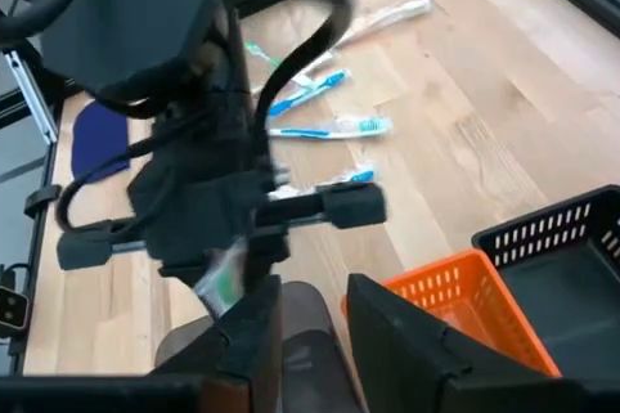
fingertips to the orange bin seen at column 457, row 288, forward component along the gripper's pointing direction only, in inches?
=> Approx. 7.5 inches
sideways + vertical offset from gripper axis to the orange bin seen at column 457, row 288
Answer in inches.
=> 5.3 inches to the right / 4.4 inches down
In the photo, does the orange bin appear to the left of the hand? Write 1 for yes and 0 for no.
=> 0
